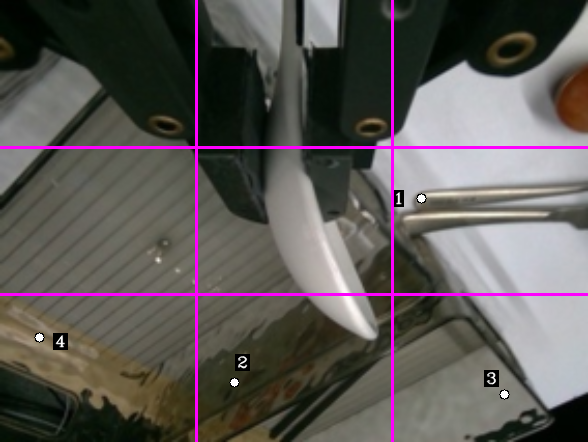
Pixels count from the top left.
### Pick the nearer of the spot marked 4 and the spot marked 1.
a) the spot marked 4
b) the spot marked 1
b

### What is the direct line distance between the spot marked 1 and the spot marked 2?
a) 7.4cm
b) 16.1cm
b

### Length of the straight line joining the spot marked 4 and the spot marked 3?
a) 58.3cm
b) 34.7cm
b

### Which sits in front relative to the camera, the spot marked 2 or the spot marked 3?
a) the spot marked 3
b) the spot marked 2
b

